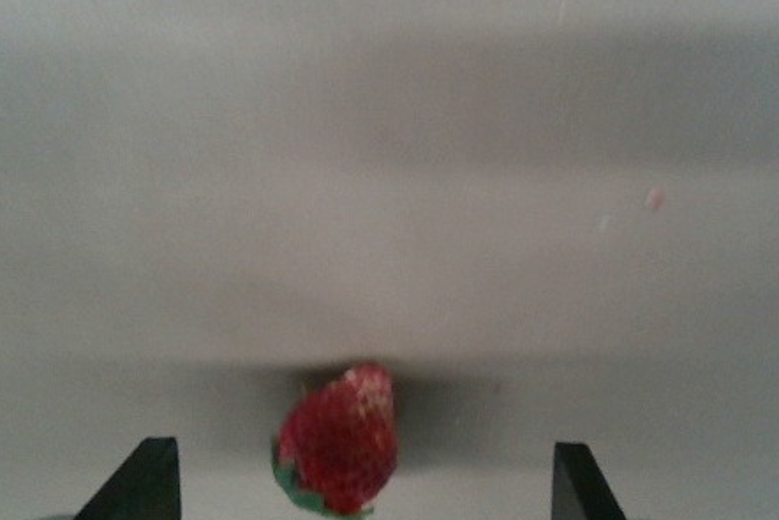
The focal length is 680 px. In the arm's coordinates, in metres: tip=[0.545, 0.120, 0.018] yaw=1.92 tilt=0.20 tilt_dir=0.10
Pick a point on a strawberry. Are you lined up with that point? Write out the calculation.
Strawberry: at (335, 446)
Going straight down, the gripper lands at: (371, 459)
Offset right in the picture ≈ -0.008 m
Offset up in the picture ≈ 0.003 m
Picture right, in the arm's axes = (cos(yaw), sin(yaw)) = (cos(1.92), sin(1.92)) = (-0.342, 0.940)
Picture up, in the arm's axes = (-sin(yaw), cos(yaw)) = (-0.940, -0.342)
Move = offset right × picture right + offset up × picture up = -0.008 × (-0.342, 0.940) + 0.003 × (-0.940, -0.342) = (0.000, -0.009) m
Goal = tip + move = (0.545, 0.120) + (0.000, -0.009) = (0.545, 0.111) m
Length of the move = √(0.000² + (-0.009)²) = 0.009 m
Lined up (within 0.02 m)? 0.009 < 0.02, so yes
